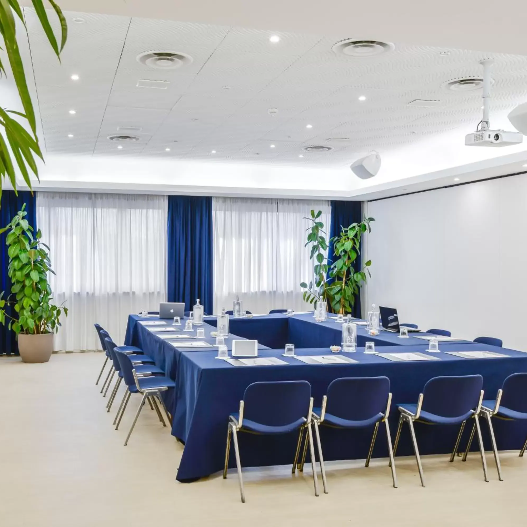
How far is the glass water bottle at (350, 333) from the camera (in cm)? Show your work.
Edge pixels: (349, 315), (348, 352)
Real size ≈ 31.7 cm
Size in pixels = √((349 − 348)² + (352 − 315)²) = 37 px
Focal length ≈ 640 px
Distance = focal length × real size ÷ size in pixels = 640 × 31.7 ÷ 37 = 548.3 cm
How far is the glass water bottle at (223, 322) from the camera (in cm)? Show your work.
Edge pixels: (222, 309), (222, 336)
Real size ≈ 25.9 cm
Size in pixels = 336 − 309 = 27 px
Distance = focal length × real size ÷ size in pixels = 640 × 25.9 ÷ 27 = 613.9 cm
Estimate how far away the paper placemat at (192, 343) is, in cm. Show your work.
Edge pixels: (171, 344), (211, 344)
Real size ≈ 35.1 cm
Size in pixels = 211 − 171 = 40 px
Distance = focal length × real size ÷ size in pixels = 640 × 35.1 ÷ 40 = 561.6 cm
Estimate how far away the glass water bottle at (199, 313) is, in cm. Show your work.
Edge pixels: (198, 298), (198, 324)
Real size ≈ 30.5 cm
Size in pixels = 324 − 298 = 26 px
Distance = focal length × real size ÷ size in pixels = 640 × 30.5 ÷ 26 = 750.8 cm
